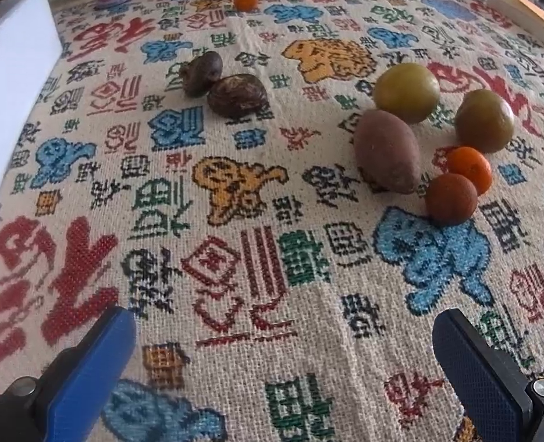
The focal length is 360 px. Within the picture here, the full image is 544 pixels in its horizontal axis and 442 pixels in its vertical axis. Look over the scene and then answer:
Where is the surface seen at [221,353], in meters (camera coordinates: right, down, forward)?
(-0.024, 0.062, 0.161)

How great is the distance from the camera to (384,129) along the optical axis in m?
0.20

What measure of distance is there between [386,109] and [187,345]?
199mm

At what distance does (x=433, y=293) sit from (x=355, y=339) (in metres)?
0.05

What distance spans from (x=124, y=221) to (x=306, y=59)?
226 millimetres

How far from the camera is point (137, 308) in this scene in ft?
0.57

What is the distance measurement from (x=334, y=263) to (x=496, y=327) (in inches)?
3.86

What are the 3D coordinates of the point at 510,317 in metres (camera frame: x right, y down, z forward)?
(0.131, 0.055, 0.162)

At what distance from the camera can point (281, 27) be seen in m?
0.37

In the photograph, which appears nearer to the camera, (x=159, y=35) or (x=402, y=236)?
(x=402, y=236)

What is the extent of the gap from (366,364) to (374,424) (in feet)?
0.10

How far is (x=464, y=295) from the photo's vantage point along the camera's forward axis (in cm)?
17.3

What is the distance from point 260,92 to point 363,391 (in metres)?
0.21

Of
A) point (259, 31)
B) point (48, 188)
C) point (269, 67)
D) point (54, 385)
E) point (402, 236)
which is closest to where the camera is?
point (54, 385)

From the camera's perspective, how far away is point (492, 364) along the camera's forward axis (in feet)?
0.25

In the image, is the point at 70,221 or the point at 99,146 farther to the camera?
the point at 99,146

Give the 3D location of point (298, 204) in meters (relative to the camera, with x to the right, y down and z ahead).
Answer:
(0.015, -0.010, 0.212)

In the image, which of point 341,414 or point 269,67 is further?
point 269,67

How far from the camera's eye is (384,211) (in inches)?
8.19

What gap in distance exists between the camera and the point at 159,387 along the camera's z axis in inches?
5.92

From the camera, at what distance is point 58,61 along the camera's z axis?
35.5 centimetres

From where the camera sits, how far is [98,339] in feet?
0.29

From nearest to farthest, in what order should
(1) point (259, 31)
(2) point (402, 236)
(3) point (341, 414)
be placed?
(3) point (341, 414)
(2) point (402, 236)
(1) point (259, 31)
